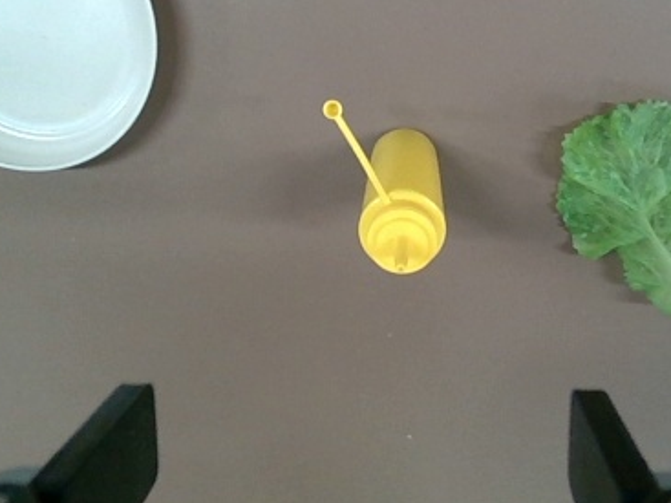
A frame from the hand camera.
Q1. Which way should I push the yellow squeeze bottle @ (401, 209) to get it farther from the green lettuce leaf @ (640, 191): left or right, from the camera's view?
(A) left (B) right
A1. (A)

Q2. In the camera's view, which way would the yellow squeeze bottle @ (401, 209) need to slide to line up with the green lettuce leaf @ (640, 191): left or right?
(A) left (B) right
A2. (B)

